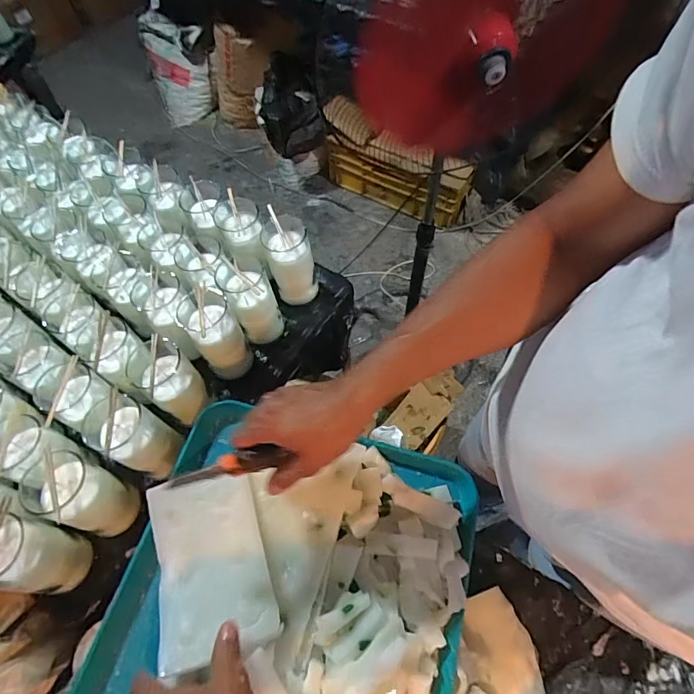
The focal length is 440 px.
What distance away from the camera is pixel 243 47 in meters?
2.000

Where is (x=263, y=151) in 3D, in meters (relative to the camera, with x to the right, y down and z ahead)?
(-0.448, -1.042, 2.337)

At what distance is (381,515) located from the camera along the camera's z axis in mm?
497

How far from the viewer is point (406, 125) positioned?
0.834m

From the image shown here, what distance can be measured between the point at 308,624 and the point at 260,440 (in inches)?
7.92

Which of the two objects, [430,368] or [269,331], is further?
[269,331]

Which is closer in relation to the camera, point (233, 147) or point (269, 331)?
point (269, 331)

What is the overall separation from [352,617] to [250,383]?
13.61 inches

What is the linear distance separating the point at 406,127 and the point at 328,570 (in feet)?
2.523

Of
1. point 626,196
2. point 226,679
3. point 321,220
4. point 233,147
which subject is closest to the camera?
point 626,196

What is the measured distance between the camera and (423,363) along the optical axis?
40.5cm

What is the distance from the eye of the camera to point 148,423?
52.9 centimetres

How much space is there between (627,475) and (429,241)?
0.915 metres

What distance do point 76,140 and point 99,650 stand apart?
0.848 meters

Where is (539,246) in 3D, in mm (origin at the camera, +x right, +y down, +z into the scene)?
(164, -86, 374)

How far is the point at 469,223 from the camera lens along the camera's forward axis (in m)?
1.816

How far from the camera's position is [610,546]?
12.39 inches

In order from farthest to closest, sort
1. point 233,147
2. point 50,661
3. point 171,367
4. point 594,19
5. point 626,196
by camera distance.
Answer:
point 233,147, point 594,19, point 50,661, point 171,367, point 626,196

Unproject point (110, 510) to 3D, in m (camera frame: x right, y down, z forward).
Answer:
(-0.290, 0.200, 0.536)

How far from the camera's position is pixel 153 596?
474mm

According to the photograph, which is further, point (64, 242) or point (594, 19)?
point (594, 19)

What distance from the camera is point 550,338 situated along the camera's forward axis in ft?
1.254

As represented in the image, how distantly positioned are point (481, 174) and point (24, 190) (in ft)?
3.972
